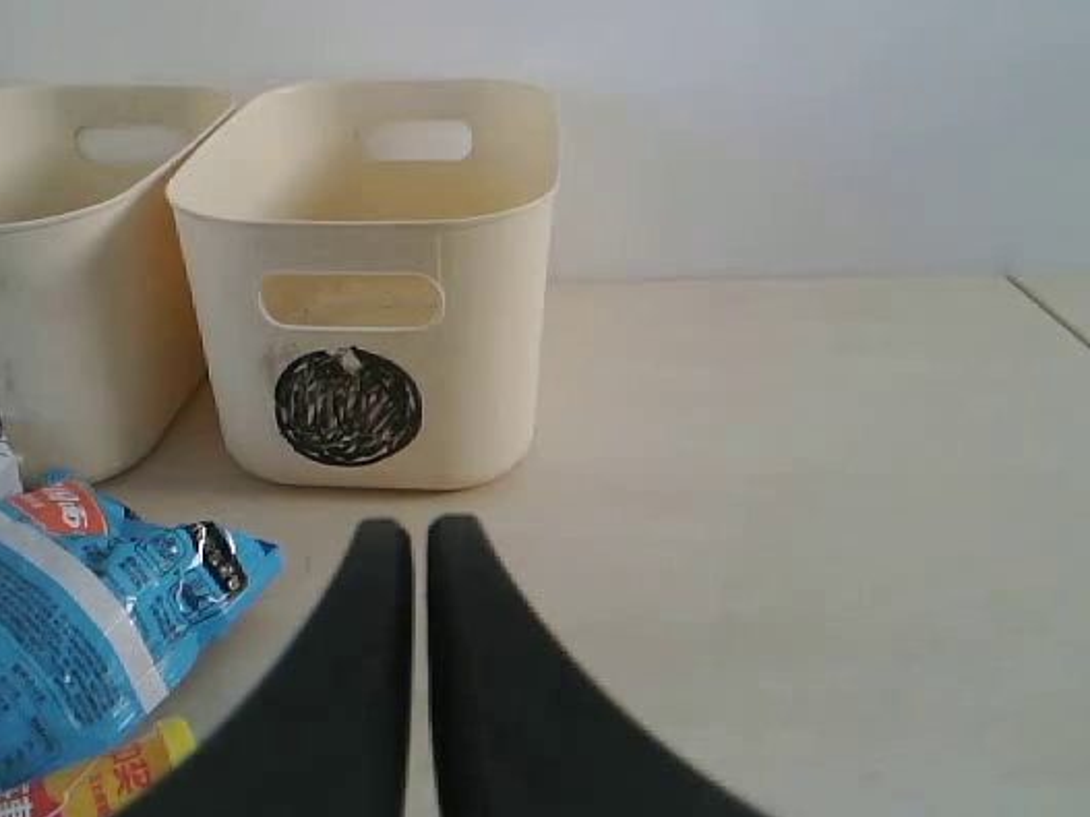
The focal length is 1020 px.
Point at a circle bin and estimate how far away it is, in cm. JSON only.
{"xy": [412, 193], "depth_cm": 65.3}
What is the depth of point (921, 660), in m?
0.385
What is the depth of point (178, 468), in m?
0.516
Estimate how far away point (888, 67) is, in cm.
61.8
